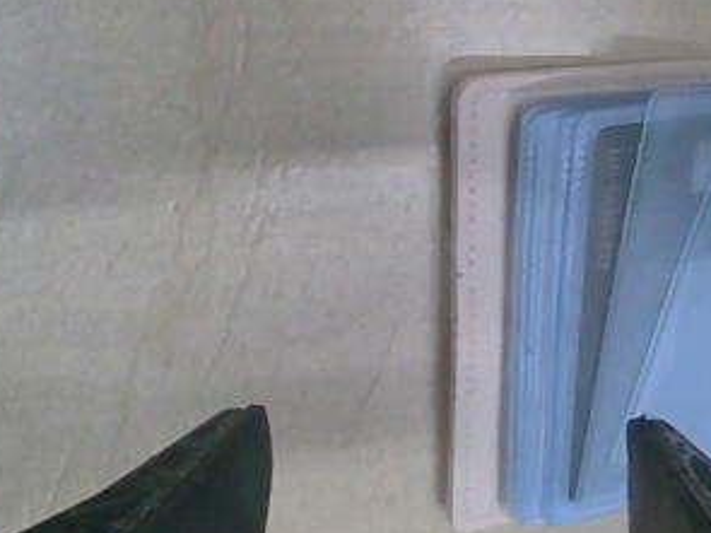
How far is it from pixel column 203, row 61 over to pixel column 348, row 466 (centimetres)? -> 9.3
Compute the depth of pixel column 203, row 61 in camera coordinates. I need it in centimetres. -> 18.1
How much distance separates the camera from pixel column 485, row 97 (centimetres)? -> 19.0
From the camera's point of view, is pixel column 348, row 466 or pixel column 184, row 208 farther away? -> pixel column 348, row 466
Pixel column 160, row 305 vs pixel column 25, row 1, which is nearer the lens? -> pixel column 25, row 1
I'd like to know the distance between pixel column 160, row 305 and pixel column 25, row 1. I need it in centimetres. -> 5.9
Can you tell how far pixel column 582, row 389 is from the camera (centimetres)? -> 22.1
